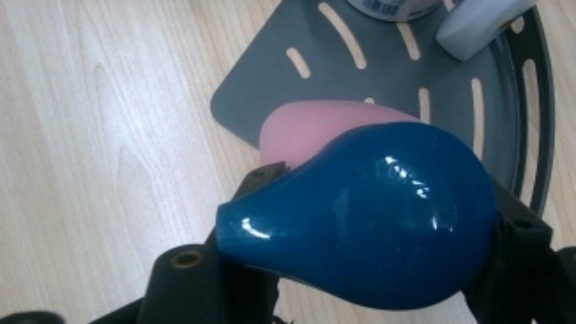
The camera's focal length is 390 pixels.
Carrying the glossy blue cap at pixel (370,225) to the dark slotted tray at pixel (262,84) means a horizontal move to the left in the frame.
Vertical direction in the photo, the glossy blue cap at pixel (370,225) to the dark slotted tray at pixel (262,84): up.
